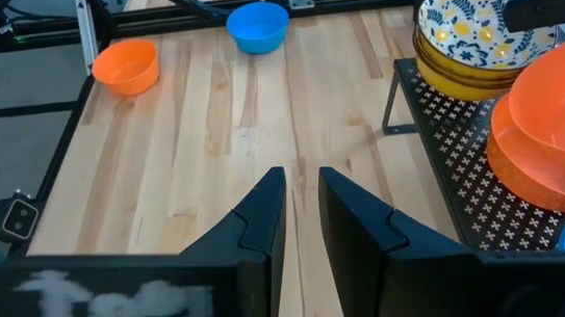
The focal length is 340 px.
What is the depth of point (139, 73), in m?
0.65
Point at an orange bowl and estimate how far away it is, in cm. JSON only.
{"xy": [125, 69], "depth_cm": 64.4}
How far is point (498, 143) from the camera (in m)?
0.28
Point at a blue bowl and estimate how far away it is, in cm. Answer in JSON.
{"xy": [256, 24], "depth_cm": 68.9}
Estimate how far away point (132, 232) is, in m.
0.45
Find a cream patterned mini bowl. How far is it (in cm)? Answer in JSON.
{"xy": [467, 34], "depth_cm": 36.3}
